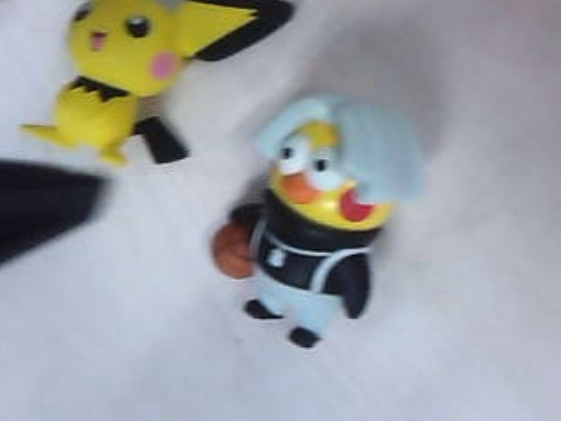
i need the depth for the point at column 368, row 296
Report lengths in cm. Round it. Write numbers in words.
Twenty centimetres.
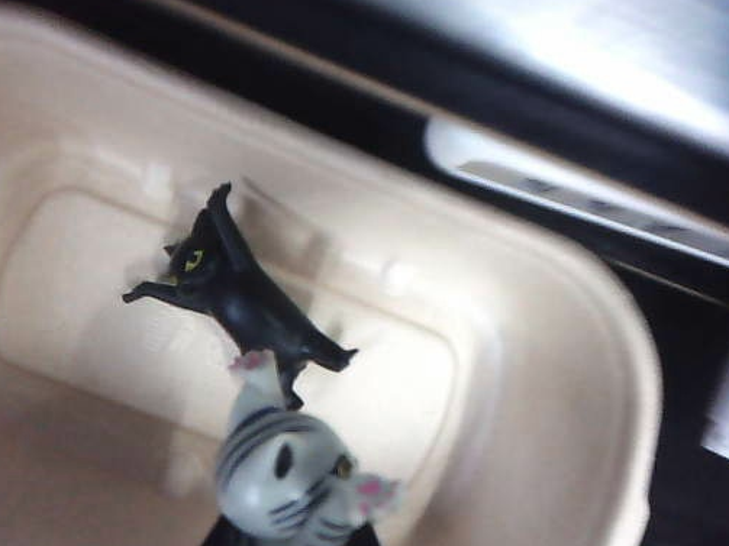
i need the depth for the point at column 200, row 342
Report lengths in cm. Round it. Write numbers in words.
Eighteen centimetres.
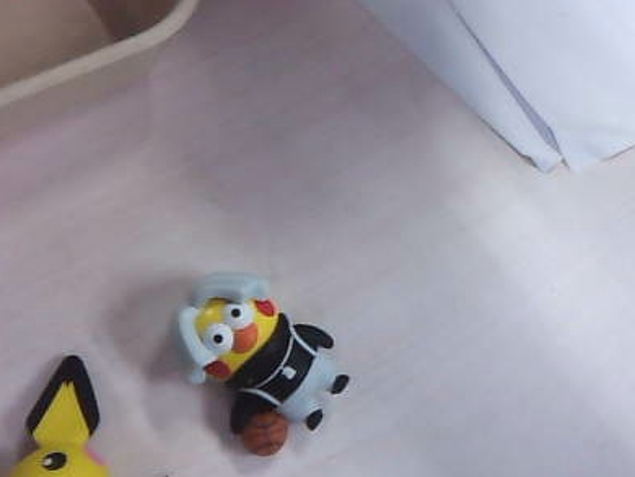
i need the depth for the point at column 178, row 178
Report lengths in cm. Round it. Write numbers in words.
Thirty centimetres.
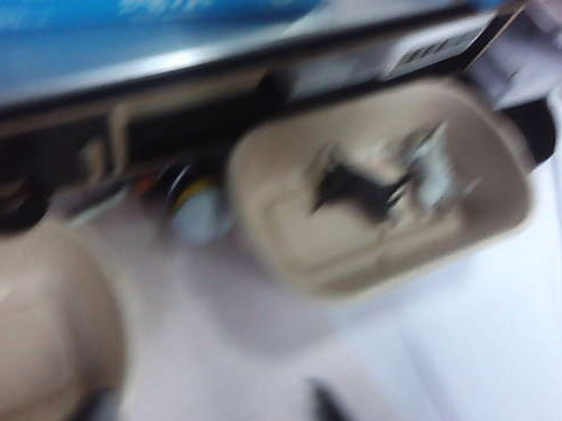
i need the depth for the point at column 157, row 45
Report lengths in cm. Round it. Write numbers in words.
Twenty-one centimetres.
